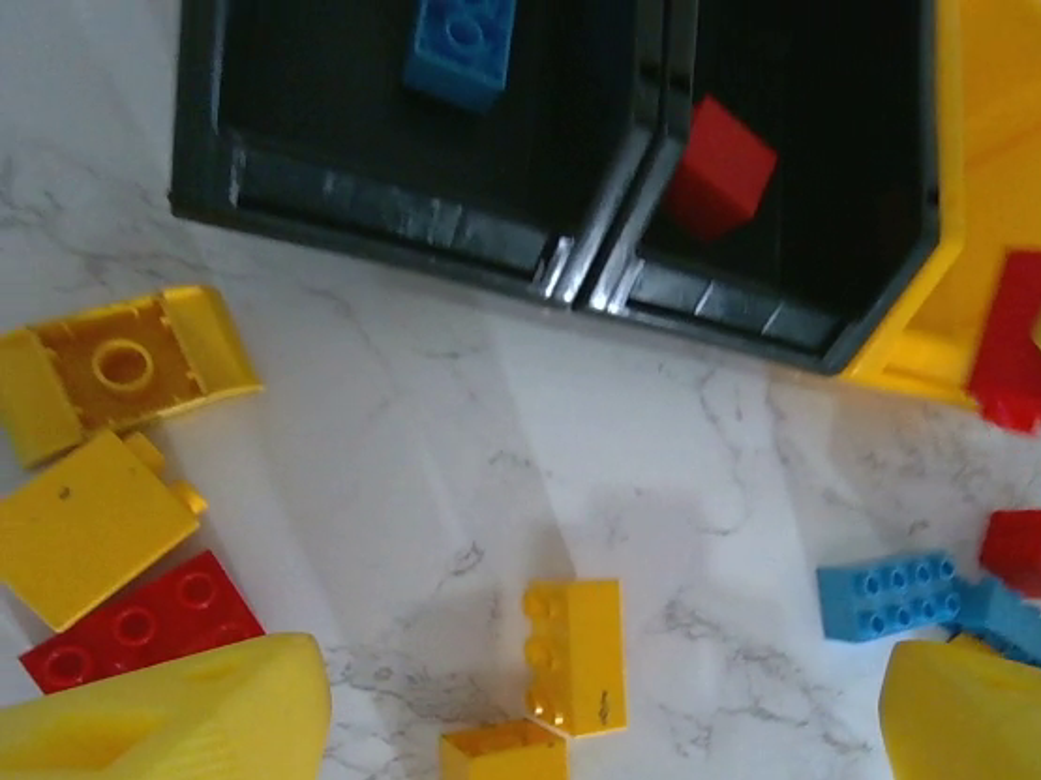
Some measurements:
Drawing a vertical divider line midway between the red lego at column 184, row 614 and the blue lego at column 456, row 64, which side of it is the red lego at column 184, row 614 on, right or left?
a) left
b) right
a)
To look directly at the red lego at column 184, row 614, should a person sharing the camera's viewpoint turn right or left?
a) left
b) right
a)
